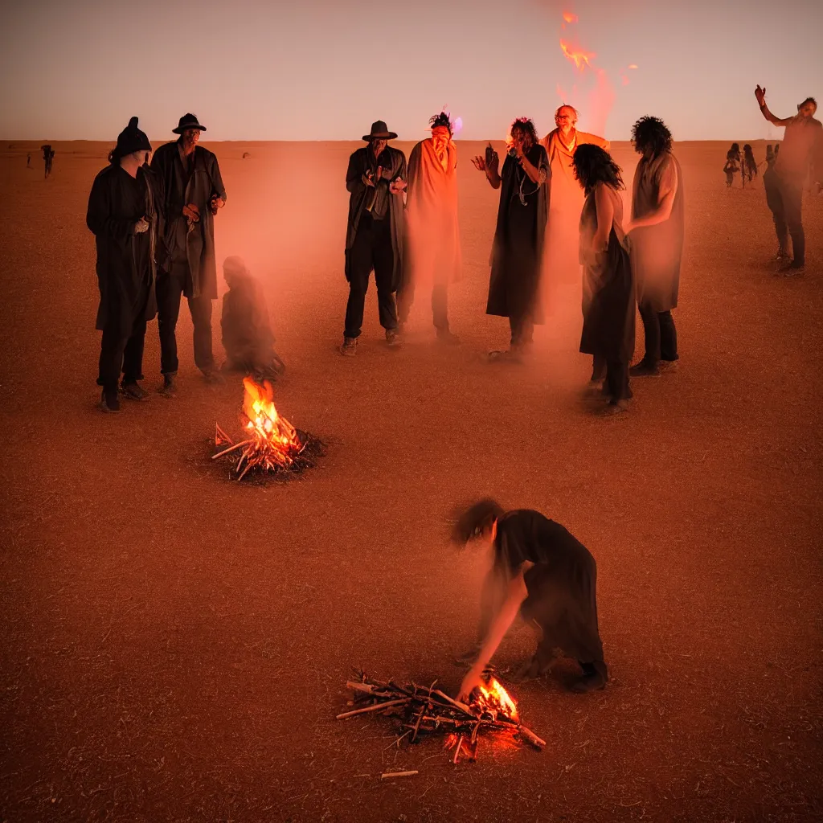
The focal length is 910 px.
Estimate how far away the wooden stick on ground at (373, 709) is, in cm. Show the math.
Opposite edges: (336, 716), (410, 699)
Actual span ≈ 33.1 cm
Span in the image = √((410 - 336)² + (716 - 699)²) = 76 px
Depth = focal length · actual span / span in the image = 910 · 33.1 / 76 = 396.3 cm
